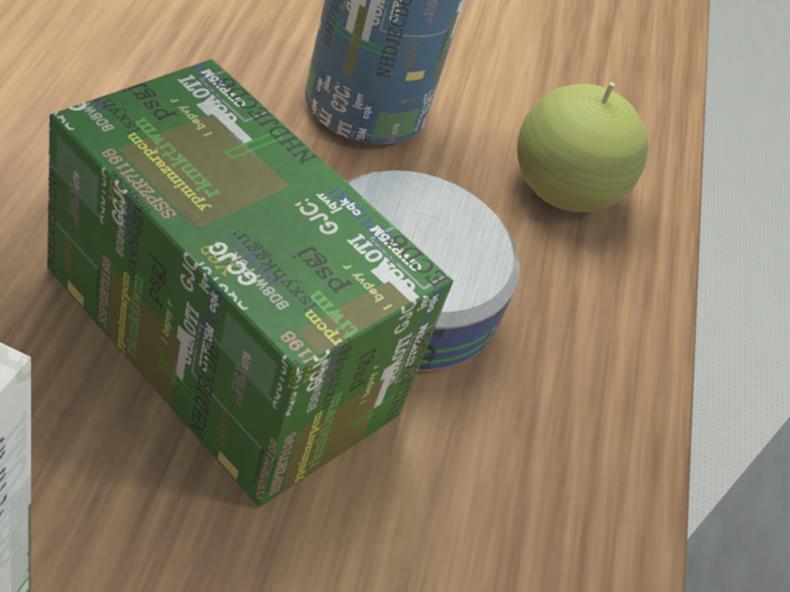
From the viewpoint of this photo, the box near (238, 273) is 13.8 inches away.
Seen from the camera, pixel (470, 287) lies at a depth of 17.1 inches.
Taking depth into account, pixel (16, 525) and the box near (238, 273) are 5.9 inches apart.
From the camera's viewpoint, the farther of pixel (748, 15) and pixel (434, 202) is pixel (748, 15).
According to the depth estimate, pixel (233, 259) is 14.0 inches from the camera.
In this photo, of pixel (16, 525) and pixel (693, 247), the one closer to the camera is pixel (16, 525).
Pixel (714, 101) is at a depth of 91.4 inches.
